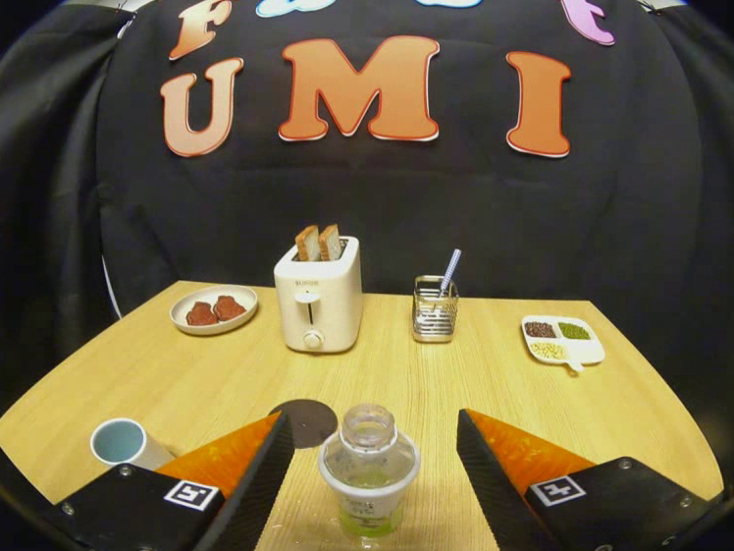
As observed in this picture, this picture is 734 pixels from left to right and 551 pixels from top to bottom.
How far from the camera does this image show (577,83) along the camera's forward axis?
49.4cm

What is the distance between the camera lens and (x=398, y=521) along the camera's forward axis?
22.3cm

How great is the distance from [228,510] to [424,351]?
1.609 ft

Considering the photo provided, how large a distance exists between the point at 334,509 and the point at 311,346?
303 mm

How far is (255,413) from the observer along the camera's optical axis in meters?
0.387

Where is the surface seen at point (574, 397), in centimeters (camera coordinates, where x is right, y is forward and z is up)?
(30.6, 37.1, -20.4)

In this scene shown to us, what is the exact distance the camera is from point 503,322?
1.959 ft

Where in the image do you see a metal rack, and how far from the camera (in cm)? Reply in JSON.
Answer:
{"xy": [435, 313], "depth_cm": 54.7}

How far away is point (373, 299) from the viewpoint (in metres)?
0.730

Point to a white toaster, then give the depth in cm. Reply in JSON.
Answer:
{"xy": [319, 298], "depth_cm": 47.1}

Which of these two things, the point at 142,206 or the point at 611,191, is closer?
the point at 611,191

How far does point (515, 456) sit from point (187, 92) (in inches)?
41.53

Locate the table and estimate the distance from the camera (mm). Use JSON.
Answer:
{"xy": [425, 382], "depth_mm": 448}

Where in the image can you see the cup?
(122,443)

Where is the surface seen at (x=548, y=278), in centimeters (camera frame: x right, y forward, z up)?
(43.5, 68.9, -0.5)

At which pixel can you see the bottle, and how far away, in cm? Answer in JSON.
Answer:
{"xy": [369, 472], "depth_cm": 14.6}

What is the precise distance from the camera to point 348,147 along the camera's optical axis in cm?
65.7

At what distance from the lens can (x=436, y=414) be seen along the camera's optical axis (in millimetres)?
379

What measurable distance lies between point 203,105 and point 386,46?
506 mm

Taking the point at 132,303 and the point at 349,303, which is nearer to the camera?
the point at 349,303

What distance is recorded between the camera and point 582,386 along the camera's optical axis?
0.388m

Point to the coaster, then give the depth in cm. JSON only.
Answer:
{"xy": [307, 420], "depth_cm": 37.5}

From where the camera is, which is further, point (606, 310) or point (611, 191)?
point (606, 310)
